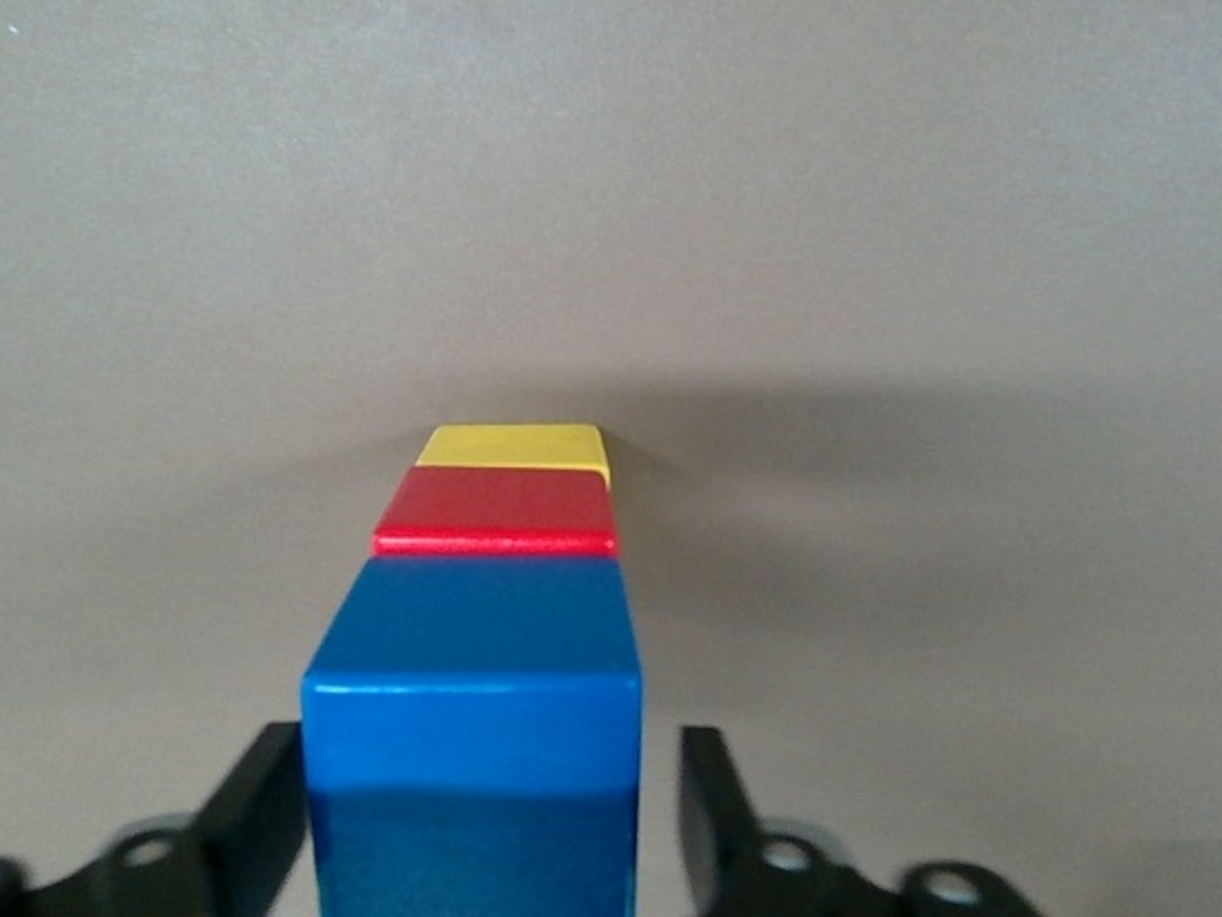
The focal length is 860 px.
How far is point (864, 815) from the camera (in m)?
0.299
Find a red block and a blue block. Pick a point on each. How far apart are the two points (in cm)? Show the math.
Red block: pixel (446, 510), depth ~ 18.0 cm
Blue block: pixel (470, 693), depth ~ 12.1 cm
Difference in the image plane ~ 2.4 cm
Depth difference = 18.0 - 12.1 = 5.9 cm
Distance = sqrt(difference in the image plane**2 + depth difference**2) = sqrt(2.4**2 + 5.9**2) = 6.4 cm
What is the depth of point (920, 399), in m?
0.262
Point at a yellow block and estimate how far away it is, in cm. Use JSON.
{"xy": [459, 444], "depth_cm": 23.9}
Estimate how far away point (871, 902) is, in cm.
10.9
